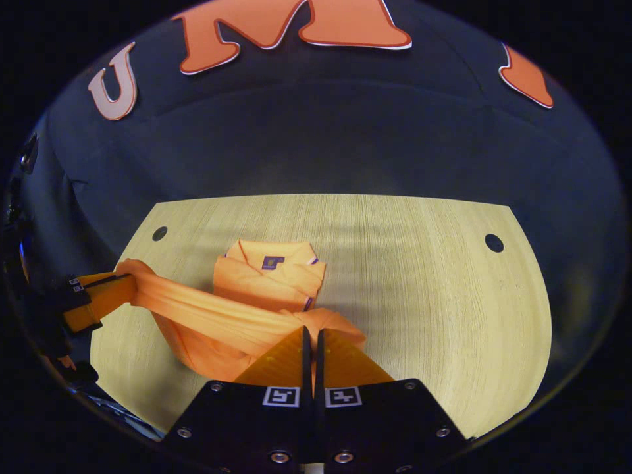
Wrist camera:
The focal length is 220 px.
Question: Estimate the distance from the camera to the pale wooden table near (427, 296).
Answer: Its depth is about 30.9 cm.

